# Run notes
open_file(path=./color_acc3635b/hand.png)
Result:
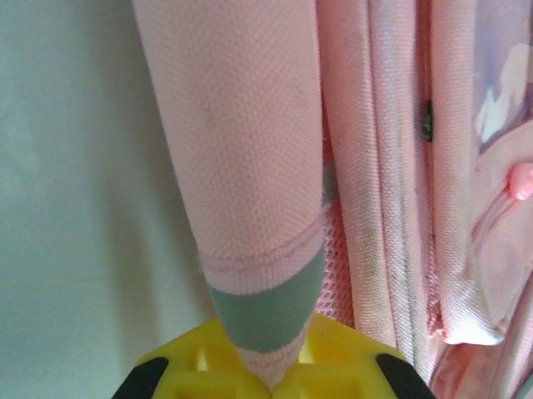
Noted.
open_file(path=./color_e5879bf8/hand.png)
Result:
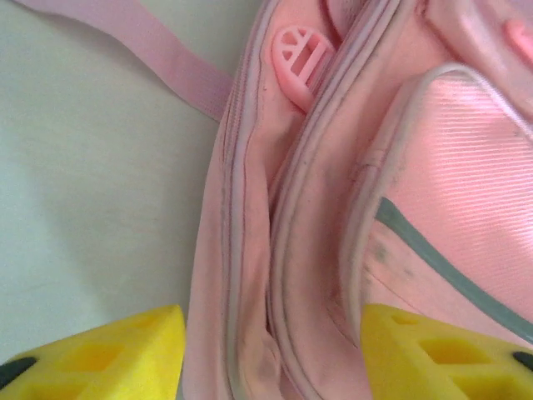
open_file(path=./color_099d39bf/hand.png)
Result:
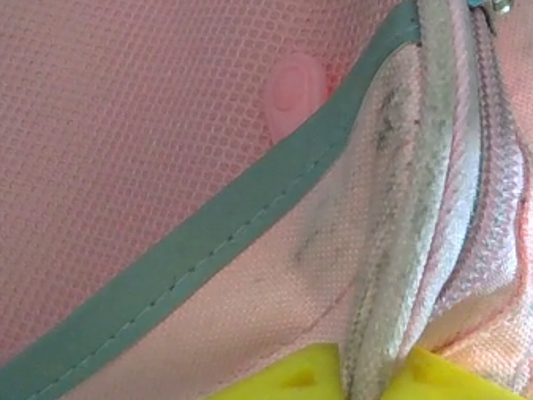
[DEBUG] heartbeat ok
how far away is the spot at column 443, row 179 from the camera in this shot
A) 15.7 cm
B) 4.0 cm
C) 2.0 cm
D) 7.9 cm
D
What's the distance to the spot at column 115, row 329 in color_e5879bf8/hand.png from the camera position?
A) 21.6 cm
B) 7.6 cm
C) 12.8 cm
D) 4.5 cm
B
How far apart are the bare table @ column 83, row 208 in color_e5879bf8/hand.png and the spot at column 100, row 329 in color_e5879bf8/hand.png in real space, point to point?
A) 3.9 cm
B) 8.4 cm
B
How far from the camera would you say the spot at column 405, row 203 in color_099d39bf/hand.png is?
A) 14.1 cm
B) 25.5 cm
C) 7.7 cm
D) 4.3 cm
C
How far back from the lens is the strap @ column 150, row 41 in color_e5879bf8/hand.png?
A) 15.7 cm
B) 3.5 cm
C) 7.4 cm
A
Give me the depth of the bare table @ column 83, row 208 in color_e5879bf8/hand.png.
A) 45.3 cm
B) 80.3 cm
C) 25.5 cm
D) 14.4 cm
D
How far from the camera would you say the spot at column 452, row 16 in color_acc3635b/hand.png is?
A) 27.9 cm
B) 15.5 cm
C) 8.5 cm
C
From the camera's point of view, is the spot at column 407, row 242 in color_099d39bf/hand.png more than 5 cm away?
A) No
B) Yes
B
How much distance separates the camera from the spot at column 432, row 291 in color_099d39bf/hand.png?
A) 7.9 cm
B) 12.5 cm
A
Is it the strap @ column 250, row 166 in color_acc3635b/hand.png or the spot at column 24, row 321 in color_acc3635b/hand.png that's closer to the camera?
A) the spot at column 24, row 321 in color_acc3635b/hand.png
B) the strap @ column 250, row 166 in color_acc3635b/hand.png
B
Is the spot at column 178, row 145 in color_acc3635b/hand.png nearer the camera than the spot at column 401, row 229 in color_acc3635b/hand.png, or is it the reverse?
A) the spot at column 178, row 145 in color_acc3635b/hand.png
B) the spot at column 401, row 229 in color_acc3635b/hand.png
A
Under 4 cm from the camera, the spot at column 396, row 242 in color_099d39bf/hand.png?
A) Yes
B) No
B
